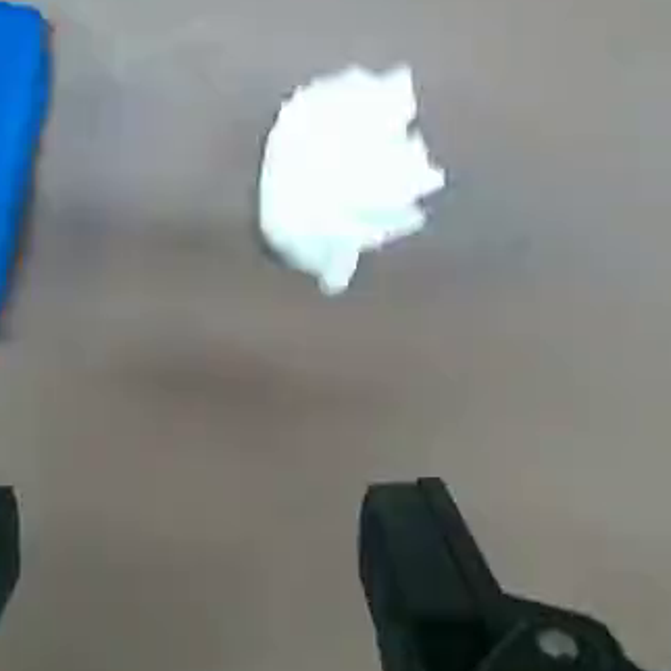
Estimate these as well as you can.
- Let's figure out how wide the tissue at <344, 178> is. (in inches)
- About 4.0 inches
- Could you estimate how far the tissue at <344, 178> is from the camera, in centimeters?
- About 43.9 centimeters
